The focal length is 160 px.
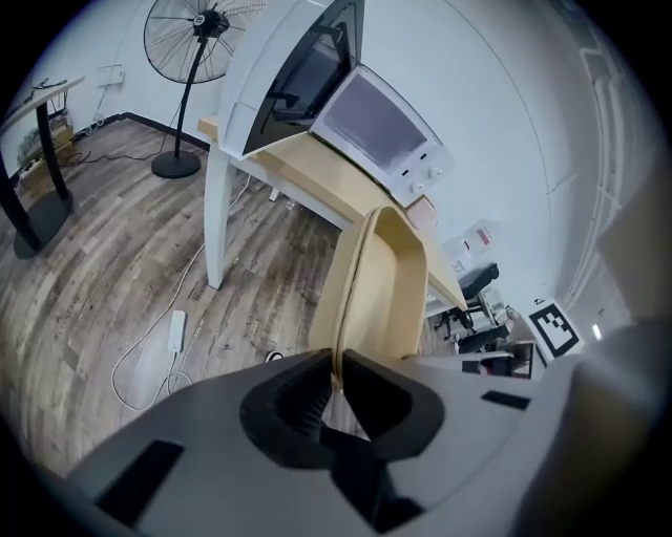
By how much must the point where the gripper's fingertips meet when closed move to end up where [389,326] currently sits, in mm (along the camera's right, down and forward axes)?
(54, 12, 65)

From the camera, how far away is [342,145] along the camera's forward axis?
16.54 inches

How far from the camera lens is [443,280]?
484 millimetres

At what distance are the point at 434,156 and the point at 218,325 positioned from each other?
1.13 m

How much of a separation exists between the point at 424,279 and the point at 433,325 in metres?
2.45

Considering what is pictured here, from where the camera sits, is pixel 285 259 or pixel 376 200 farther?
pixel 285 259

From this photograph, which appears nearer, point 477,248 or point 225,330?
point 225,330

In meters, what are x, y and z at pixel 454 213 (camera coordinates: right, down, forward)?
(1.251, -0.610, 1.404)

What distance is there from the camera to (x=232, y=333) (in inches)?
26.94

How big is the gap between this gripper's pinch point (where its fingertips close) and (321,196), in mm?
264

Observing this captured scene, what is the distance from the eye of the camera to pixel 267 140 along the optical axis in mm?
184

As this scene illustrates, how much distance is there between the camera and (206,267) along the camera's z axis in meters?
0.74

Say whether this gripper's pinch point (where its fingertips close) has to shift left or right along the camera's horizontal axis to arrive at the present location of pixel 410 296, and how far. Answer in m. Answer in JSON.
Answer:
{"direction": "right", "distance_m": 0.080}

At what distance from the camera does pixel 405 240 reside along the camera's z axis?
0.570 feet

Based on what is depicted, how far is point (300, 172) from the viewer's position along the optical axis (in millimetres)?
250

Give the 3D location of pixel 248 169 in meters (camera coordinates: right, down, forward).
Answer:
(-0.179, -0.207, 0.267)

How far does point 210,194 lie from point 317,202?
276 millimetres

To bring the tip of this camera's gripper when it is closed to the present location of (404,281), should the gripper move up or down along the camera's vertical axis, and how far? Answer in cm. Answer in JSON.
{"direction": "up", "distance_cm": 4.0}

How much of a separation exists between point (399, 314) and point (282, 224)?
1258 millimetres

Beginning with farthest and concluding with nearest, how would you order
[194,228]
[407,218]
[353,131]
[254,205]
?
[254,205]
[194,228]
[407,218]
[353,131]

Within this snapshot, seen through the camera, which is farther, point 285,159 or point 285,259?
point 285,259

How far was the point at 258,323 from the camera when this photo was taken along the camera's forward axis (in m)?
0.79

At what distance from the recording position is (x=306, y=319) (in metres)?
0.98

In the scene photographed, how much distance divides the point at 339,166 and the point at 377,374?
471 mm

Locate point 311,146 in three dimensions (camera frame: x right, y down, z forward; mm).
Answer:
(-65, -330, 354)

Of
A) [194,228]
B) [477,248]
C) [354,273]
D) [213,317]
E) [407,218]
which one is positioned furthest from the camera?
[477,248]

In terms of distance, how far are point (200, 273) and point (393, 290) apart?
0.95 m
